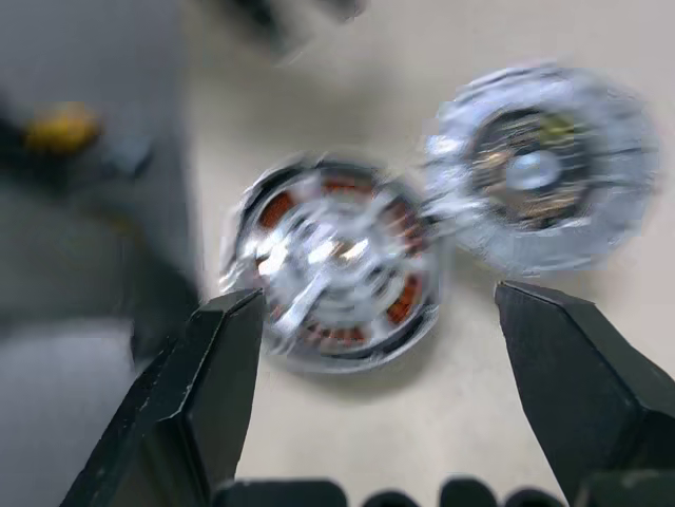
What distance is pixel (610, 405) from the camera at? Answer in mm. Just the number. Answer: 64
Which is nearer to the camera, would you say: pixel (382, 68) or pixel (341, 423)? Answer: pixel (341, 423)
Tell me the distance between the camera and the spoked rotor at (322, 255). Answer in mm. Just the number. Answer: 174
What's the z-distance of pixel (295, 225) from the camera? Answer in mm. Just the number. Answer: 177
